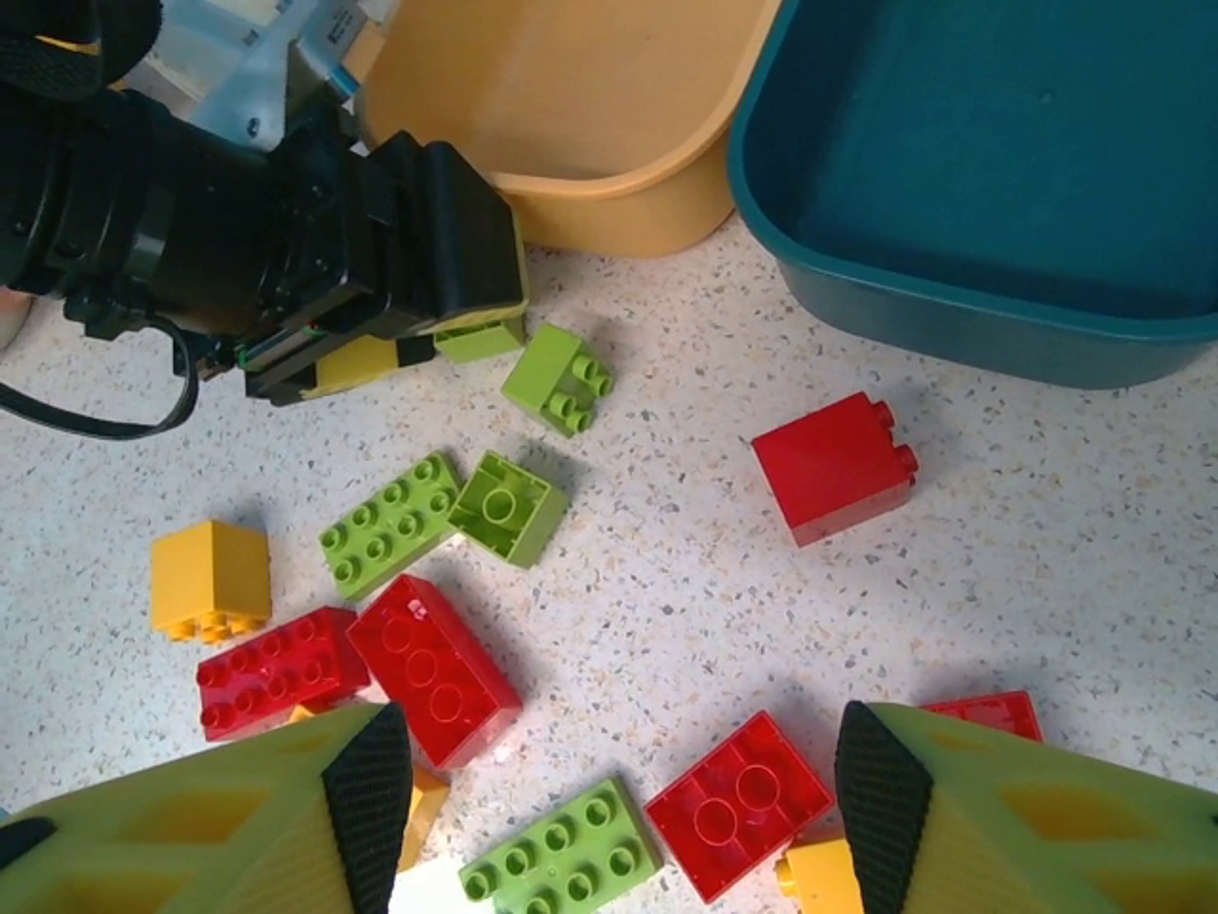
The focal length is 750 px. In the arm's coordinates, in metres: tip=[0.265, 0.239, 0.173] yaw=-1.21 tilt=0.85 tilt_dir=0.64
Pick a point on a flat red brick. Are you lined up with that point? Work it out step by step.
Flat red brick: pixel (733, 810)
Spot straight below the gripper: (768, 738)
Gap right in the picture ≈ -0.012 m
Gap up in the picture ≈ -0.020 m
Picture right, in the arm's axes = (cos(yaw), sin(yaw)) = (cos(-1.21), sin(-1.21)) = (0.353, -0.936)
Picture up, in the arm's axes = (-sin(yaw), cos(yaw)) = (0.936, 0.353)
Move = gap right · picture right + gap up · picture up = -0.012 · (0.353, -0.936) + (-0.020) · (0.936, 0.353) = (-0.023, 0.004) m
New position = tip + move = (0.265, 0.239) + (-0.023, 0.004) = (0.242, 0.243) m
Length of the move = √((-0.023)² + 0.004²) = 0.023 m
Lined up (within 0.02 m)? 0.023 ≥ 0.02, so no
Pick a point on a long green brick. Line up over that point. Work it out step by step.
Long green brick: pixel (562, 867)
Spot straight below the gripper: (768, 738)
Gap right in the picture ≈ -0.070 m
Gap up in the picture ≈ -0.039 m
Picture right, in the arm's axes = (cos(yaw), sin(yaw)) = (cos(-1.21), sin(-1.21)) = (0.353, -0.936)
Picture up, in the arm's axes = (-sin(yaw), cos(yaw)) = (0.936, 0.353)
Move = gap right · picture right + gap up · picture up = -0.070 · (0.353, -0.936) + (-0.039) · (0.936, 0.353) = (-0.061, 0.052) m
New position = tip + move = (0.265, 0.239) + (-0.061, 0.052) = (0.204, 0.291) m
Length of the move = √((-0.061)² + 0.052²) = 0.080 m
Lined up before moving (within 0.02 m)? 0.080 ≥ 0.02, so no
